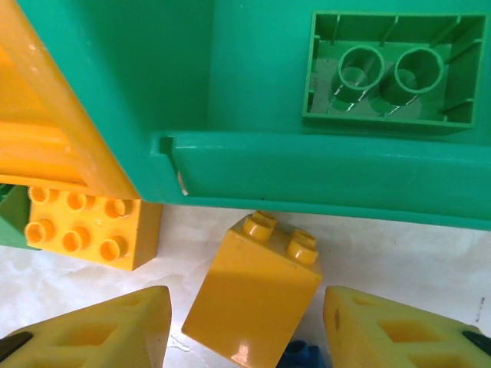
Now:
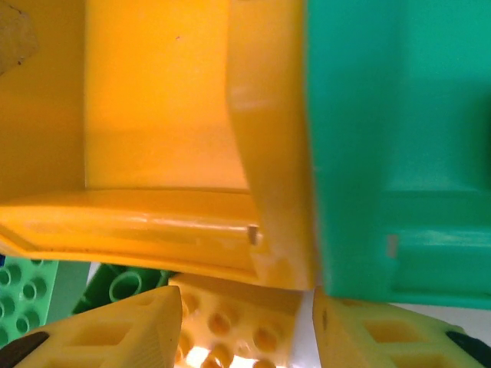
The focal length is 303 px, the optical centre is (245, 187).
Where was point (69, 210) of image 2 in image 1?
out of view
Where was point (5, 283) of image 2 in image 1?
out of view
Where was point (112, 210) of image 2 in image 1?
out of view
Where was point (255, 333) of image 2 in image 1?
[107, 206]
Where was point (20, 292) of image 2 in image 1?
out of view
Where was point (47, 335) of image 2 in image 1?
on the gripper
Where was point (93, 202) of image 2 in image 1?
out of view
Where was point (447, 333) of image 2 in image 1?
on the gripper
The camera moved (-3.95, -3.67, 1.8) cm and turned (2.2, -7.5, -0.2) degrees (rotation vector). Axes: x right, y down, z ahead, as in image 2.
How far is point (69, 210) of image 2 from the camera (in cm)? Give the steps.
Match in image 1: out of view, so can't triangulate
Depth by eye ≈ 8.9 cm
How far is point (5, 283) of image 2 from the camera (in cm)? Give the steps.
Match in image 1: out of view, so can't triangulate
Depth by eye ≈ 13.4 cm
